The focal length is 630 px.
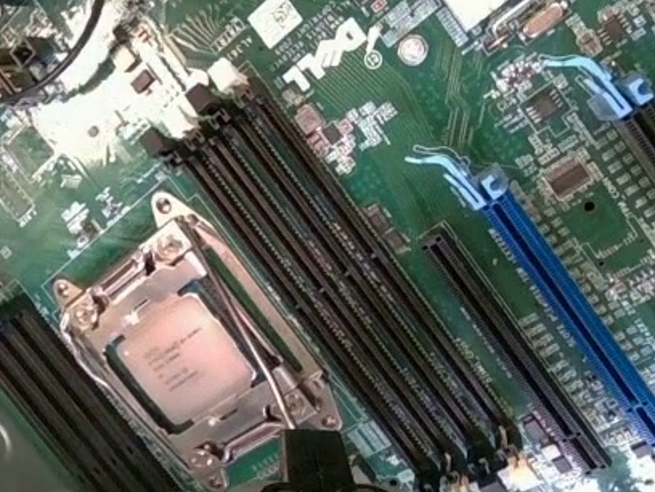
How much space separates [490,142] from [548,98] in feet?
0.06

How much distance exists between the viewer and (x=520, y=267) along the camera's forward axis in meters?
0.20

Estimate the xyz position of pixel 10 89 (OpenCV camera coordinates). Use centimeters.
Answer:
(-10.4, -5.2, 20.0)

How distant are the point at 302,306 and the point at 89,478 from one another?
0.13 meters

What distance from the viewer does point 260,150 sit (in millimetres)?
197

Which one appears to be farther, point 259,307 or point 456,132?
point 259,307

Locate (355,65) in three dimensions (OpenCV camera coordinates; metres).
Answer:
(0.008, -0.053, 0.192)

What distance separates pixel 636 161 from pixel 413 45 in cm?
7.0

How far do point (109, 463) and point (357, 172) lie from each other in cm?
15.5

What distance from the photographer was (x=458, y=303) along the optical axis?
8.07 inches

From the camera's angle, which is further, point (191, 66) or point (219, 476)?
point (219, 476)

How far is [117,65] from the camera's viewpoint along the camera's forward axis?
20.3 cm

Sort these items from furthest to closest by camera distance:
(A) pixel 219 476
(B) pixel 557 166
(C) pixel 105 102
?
(A) pixel 219 476, (C) pixel 105 102, (B) pixel 557 166

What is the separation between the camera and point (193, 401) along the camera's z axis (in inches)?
8.85

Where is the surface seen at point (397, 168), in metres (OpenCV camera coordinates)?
(0.021, -0.024, 0.197)

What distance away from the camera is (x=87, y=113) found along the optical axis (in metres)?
0.21

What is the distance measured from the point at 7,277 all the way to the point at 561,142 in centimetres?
20.2

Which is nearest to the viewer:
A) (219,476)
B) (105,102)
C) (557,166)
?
(557,166)

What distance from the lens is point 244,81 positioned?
183 mm

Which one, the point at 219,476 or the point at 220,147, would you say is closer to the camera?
the point at 220,147

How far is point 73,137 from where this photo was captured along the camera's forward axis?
215mm

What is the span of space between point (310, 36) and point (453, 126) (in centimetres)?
5.0

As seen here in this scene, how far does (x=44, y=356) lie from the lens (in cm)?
23.9
